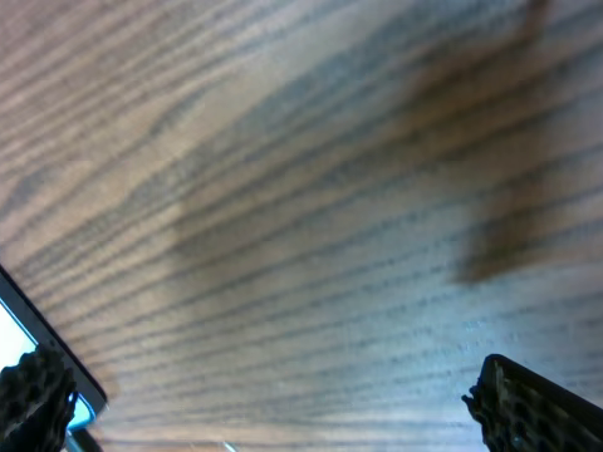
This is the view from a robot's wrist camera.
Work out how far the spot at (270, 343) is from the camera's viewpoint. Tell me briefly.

The spot at (270, 343) is at a depth of 14.3 centimeters.

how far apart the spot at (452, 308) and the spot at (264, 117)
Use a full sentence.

A straight line from the spot at (452, 308) to the spot at (264, 117) would be 7.6 centimeters long.

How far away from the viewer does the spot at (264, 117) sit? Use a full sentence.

Measured from the camera, the spot at (264, 117) is 11.2 centimeters away.

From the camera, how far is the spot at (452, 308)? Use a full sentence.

The estimated depth of the spot at (452, 308) from the camera is 12.0 centimeters.

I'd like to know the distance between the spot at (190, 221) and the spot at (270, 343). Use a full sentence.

From the spot at (190, 221) to the spot at (270, 343) it is 5.1 centimeters.

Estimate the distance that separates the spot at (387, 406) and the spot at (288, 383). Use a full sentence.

The 3D distance between the spot at (387, 406) and the spot at (288, 383) comes to 3.5 centimeters.

